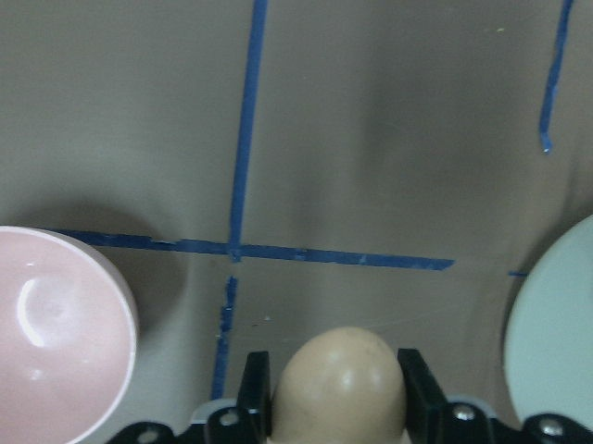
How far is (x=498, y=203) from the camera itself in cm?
36.5

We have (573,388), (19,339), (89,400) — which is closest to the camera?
(89,400)

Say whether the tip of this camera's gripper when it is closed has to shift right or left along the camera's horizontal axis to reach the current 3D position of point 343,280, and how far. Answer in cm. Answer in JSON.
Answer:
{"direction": "right", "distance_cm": 2.4}

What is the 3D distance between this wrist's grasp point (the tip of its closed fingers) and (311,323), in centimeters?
19.9

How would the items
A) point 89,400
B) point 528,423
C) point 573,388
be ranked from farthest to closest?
1. point 573,388
2. point 89,400
3. point 528,423

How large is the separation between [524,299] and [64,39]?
1.351ft

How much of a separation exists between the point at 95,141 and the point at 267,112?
0.129m

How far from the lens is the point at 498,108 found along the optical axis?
0.354m

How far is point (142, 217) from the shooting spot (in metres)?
0.328

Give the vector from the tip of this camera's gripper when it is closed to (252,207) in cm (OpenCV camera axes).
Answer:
(-5.0, -6.9, 17.8)

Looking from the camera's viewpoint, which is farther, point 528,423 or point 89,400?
point 89,400

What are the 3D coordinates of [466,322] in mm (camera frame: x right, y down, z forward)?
(145, 89, 375)

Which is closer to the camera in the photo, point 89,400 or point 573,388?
point 89,400

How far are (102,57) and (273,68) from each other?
0.124m

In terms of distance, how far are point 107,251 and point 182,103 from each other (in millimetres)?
127

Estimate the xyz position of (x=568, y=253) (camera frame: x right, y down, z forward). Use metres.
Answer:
(0.225, 0.028, 0.359)

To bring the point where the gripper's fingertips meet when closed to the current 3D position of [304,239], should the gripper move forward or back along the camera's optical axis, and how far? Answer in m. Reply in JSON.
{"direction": "forward", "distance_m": 0.187}

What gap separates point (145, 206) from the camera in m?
0.328

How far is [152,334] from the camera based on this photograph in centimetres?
34.1

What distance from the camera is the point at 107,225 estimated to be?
1.068 ft

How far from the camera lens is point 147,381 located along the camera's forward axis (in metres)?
0.346

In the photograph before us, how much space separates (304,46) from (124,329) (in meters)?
0.251

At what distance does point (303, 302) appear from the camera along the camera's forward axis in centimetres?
35.4

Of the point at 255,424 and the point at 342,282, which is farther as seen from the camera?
the point at 342,282

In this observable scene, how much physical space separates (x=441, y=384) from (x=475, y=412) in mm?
294

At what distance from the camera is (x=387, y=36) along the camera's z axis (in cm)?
33.4

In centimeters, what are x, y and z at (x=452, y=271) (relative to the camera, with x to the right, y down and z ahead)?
(13.0, 4.3, 36.8)
